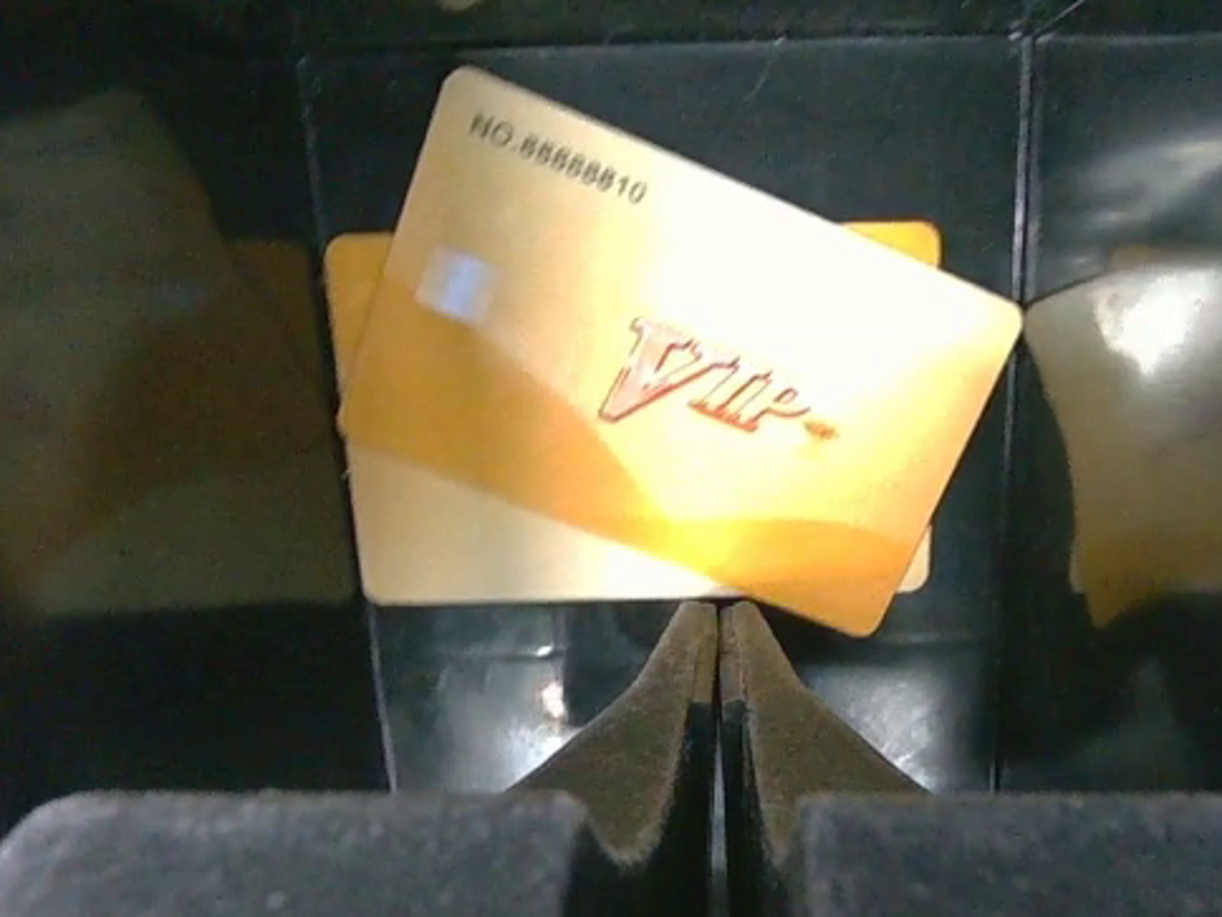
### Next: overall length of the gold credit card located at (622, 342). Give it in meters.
about 0.085 m

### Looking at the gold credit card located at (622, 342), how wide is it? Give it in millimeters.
about 53 mm

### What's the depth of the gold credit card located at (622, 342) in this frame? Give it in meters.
about 0.140 m

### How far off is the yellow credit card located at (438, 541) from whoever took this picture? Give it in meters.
about 0.147 m

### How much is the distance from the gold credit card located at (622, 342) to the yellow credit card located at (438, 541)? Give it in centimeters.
about 4.0 cm

